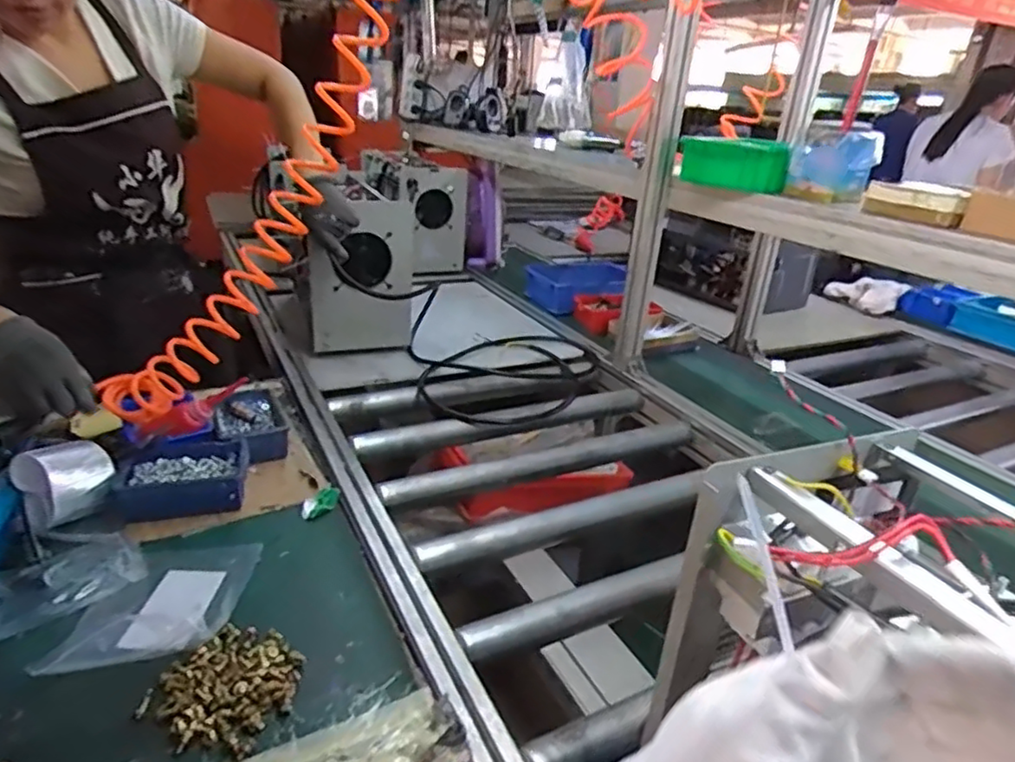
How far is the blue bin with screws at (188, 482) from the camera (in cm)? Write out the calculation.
Endpoints: (112, 489), (246, 475)
Physical span ≈ 16.7 cm
Apparent span = √((246 - 112)² + (489 - 475)²) = 135 px
Focal length ≈ 630 px
Distance = focal length · physical span / apparent span = 630 · 16.7 / 135 = 77.9 cm
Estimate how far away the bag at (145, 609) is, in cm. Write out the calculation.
Endpoints: (27, 671), (262, 546)
Physical span ≈ 26.9 cm
Apparent span = √((262 - 27)² + (671 - 546)²) = 266 px
Distance = focal length · physical span / apparent span = 630 · 26.9 / 266 = 63.7 cm
